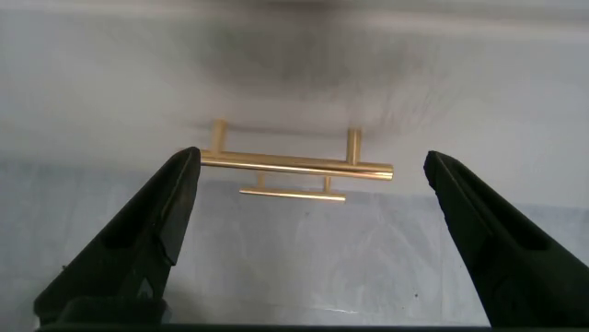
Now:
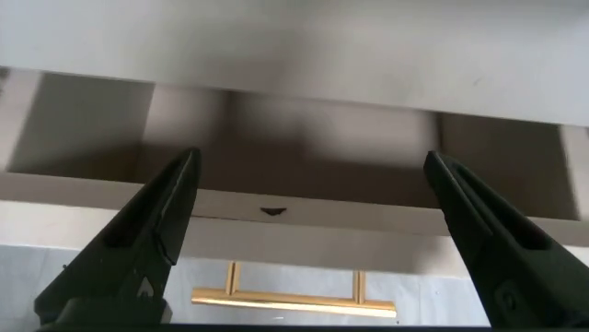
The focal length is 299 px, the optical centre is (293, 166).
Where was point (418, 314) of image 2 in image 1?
[439, 287]
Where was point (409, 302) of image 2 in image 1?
[430, 271]
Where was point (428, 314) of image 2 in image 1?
[450, 287]
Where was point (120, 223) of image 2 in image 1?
on the gripper
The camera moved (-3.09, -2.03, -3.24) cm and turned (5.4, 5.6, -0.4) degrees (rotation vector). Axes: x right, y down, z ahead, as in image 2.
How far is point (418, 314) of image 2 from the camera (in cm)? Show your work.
In image 1: (439, 287)
Lens distortion: small
Without the rotation = (439, 287) rotated by (-5.4, -5.6, 0.4) degrees = (409, 316)
Parallax in x = 409 − 418 = -9 px, too small to triangulate
Estimated depth ≈ 60.5 cm
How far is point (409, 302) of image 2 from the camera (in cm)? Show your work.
In image 1: (430, 271)
Lens distortion: small
Without the rotation = (430, 271) rotated by (-5.4, -5.6, 0.4) degrees = (400, 300)
Parallax in x = 400 − 409 = -9 px, too small to triangulate
Estimated depth ≈ 61.1 cm
